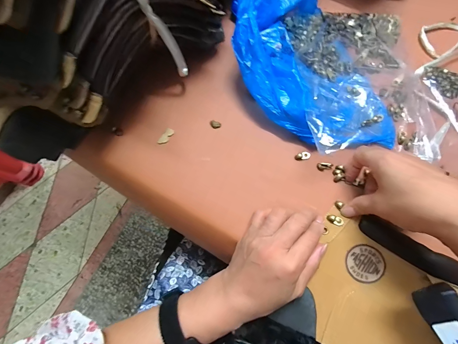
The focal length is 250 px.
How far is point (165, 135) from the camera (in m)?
0.305
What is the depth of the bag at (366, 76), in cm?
31.5
